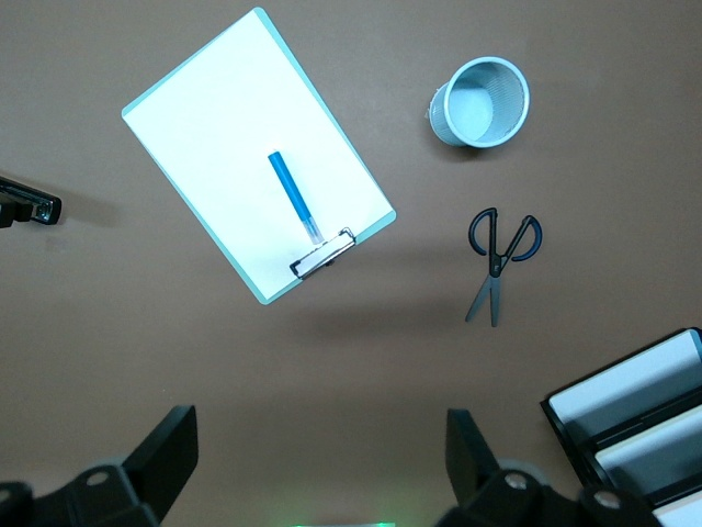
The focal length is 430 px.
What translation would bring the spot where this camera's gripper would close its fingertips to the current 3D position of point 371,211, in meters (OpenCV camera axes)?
(0.034, -0.131, 0.396)

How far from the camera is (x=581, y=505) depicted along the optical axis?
0.098m

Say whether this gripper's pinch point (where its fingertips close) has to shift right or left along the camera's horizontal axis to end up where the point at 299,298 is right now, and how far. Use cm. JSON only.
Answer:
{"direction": "left", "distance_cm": 6.3}

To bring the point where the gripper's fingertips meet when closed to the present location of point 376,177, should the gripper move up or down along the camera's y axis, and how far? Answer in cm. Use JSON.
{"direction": "up", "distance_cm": 17.4}

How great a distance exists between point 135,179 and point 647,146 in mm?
667

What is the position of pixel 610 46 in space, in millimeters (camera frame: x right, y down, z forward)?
(317, -270, 518)

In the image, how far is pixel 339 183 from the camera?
1.811 ft

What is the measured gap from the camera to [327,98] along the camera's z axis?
0.532m

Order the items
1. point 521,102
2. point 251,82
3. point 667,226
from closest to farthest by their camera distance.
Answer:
1. point 521,102
2. point 251,82
3. point 667,226

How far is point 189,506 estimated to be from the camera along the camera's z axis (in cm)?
65.7

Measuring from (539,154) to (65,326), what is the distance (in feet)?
2.263

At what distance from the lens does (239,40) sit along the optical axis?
51.6 centimetres

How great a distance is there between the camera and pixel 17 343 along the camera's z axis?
1.971ft

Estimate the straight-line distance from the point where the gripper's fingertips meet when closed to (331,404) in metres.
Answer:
0.480

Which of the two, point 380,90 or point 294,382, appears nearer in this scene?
point 380,90

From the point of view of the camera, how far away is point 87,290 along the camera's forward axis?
0.584 meters

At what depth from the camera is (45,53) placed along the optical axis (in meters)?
0.520

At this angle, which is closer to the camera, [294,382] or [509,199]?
[509,199]

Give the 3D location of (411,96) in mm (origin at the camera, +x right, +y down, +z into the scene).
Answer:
(73, -213, 531)

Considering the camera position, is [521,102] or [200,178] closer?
[521,102]

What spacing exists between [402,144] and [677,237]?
394 millimetres

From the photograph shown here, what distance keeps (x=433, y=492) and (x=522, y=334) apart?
0.930 ft

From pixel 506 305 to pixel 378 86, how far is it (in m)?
0.338

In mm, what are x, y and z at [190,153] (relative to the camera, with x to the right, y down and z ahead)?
(-211, -145, 544)

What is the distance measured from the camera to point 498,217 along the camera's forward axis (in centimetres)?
56.3

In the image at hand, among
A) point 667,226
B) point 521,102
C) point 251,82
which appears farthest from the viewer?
point 667,226

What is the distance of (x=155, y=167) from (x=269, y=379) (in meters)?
0.328
